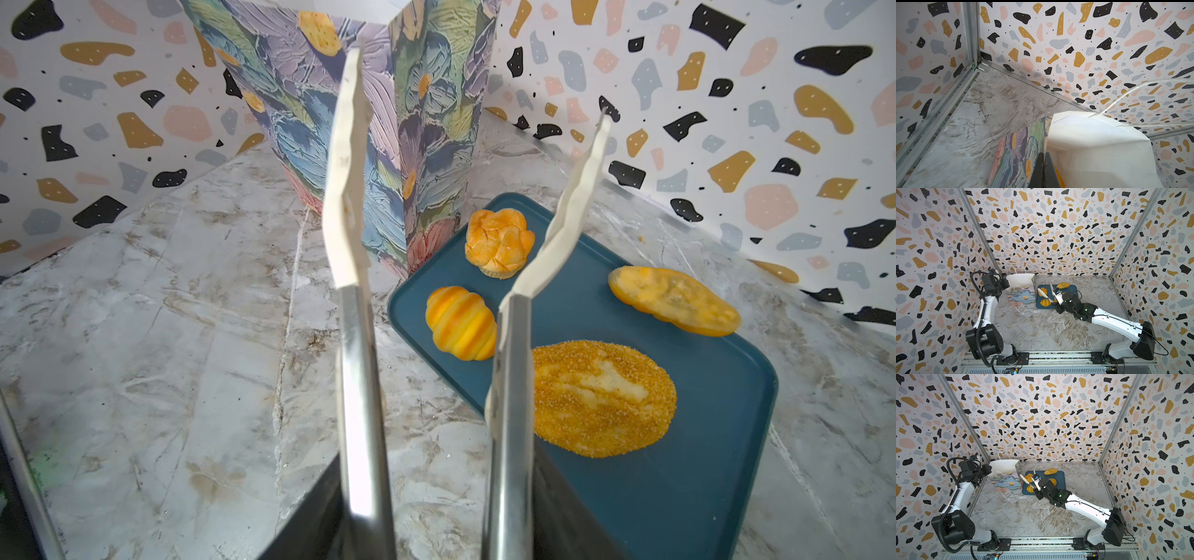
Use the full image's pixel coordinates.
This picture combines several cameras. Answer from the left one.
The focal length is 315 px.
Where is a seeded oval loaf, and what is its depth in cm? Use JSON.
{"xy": [603, 397], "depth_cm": 27.2}
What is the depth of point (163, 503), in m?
0.278
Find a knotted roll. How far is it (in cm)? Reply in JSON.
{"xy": [499, 242], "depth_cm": 37.1}
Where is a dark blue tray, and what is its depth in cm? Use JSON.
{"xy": [680, 485], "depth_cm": 29.8}
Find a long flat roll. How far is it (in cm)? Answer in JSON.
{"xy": [673, 300], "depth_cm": 35.5}
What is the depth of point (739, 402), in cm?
34.0
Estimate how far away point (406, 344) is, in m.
0.361
